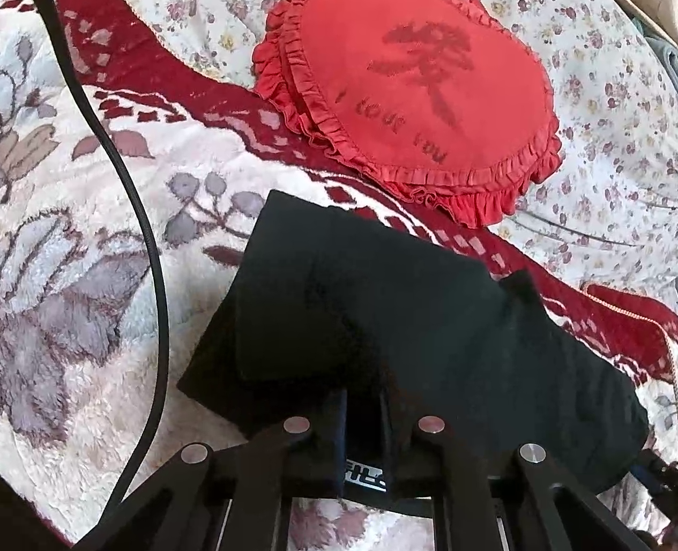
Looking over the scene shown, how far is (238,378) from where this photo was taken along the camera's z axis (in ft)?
0.456

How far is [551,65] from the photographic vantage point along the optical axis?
0.382 metres

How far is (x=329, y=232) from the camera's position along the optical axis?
175mm

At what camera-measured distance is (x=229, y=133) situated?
24.6 cm

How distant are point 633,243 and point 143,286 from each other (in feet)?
2.732

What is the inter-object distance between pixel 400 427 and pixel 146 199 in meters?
0.190

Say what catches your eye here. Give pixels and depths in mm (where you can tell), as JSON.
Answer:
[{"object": "flowered fleece blanket", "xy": [59, 277]}, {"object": "black pants", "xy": [418, 320], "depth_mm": 173}, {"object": "black cable", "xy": [150, 255]}, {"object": "red heart-shaped frilled pillow", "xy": [407, 89], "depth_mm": 302}, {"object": "floral quilt", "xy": [605, 111], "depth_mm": 412}]

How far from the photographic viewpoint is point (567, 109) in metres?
0.431

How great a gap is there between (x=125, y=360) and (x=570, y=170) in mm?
653

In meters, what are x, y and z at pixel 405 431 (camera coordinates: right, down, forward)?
(0.016, 0.039, 0.075)

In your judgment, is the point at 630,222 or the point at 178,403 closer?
the point at 178,403

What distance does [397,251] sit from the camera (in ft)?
0.599

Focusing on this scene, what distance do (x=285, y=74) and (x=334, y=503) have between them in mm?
391

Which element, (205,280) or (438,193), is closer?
(205,280)

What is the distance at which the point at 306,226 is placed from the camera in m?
0.172

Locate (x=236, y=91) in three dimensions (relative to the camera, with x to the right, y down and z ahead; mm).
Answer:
(-120, -211, 326)

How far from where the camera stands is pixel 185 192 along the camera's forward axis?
0.635 feet

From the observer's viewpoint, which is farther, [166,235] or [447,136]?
[447,136]
